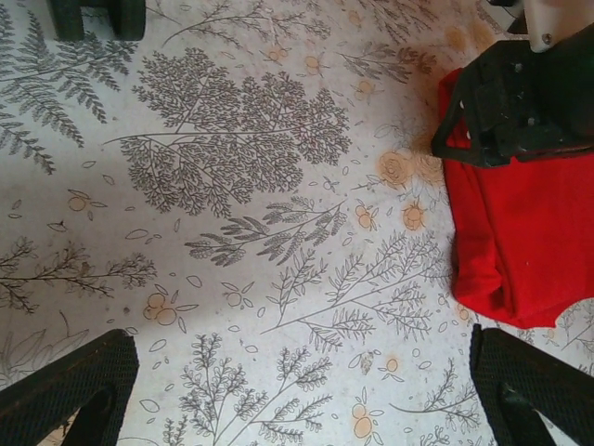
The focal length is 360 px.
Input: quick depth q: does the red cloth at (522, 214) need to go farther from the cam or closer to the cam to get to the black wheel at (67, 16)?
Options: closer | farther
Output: closer
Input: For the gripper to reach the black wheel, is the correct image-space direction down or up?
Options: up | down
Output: up
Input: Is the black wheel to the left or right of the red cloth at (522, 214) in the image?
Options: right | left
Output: left
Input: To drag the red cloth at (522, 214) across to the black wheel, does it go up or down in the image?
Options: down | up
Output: up
